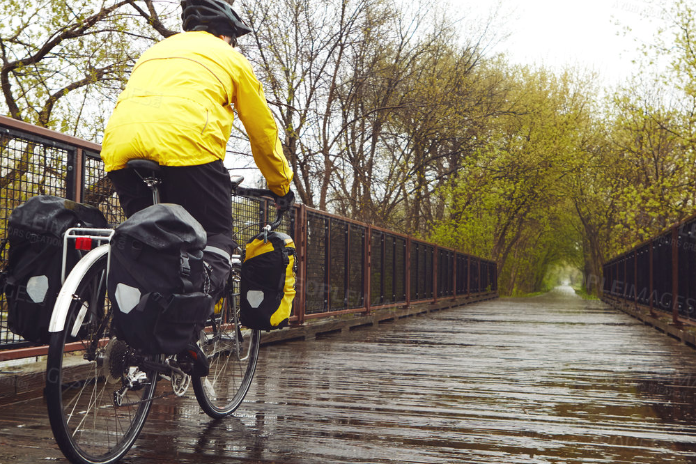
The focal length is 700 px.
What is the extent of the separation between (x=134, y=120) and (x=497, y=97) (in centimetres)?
2083

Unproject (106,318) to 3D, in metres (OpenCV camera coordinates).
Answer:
(-0.87, 0.31, 2.49)

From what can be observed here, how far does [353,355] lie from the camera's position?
21.1ft

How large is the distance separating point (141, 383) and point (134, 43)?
11.9 m

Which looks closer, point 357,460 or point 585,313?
point 357,460

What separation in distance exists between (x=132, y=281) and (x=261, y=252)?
1056mm

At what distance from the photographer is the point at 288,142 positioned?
59.7 feet

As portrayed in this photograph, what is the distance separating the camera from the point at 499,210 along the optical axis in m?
27.3

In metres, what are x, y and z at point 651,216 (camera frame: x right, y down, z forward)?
(8.63, -0.45, 20.46)

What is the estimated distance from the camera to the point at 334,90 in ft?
62.1

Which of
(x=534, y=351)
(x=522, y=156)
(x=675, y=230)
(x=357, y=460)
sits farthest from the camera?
(x=522, y=156)

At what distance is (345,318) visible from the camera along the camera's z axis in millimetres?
9551

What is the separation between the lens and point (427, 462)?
8.95ft

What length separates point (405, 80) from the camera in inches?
770

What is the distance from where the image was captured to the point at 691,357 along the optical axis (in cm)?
685

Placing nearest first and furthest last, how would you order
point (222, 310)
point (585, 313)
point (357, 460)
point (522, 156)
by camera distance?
point (357, 460) < point (222, 310) < point (585, 313) < point (522, 156)

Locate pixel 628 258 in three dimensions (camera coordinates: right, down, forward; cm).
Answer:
(643, 60, 1651)

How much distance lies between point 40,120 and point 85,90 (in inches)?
43.7

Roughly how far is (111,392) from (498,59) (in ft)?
77.2

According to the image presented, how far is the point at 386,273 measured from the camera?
39.6 feet

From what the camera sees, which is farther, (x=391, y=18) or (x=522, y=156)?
(x=522, y=156)

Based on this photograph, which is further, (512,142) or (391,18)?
(512,142)

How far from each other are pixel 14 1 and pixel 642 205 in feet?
56.8
